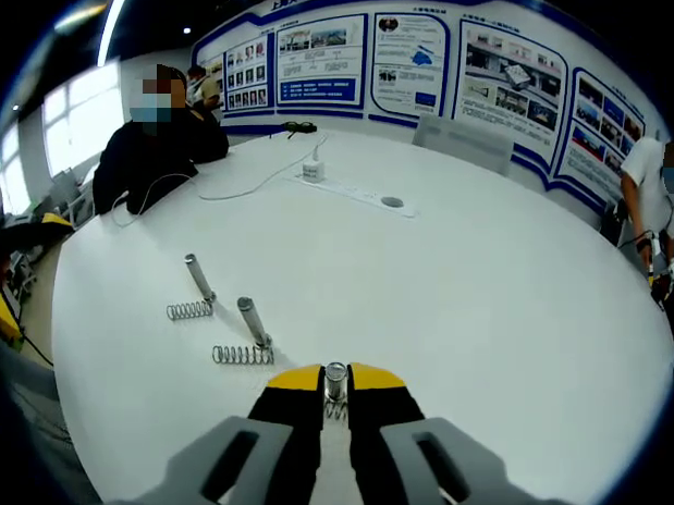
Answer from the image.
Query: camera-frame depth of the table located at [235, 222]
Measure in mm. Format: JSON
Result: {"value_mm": 332}
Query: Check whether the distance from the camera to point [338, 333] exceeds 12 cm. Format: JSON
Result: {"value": true}
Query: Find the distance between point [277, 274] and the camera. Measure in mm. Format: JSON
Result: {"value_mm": 249}
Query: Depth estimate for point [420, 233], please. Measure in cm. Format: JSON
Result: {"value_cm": 32.5}
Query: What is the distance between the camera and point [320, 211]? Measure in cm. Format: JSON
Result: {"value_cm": 36.1}
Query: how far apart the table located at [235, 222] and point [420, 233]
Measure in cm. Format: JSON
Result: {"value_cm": 28.4}
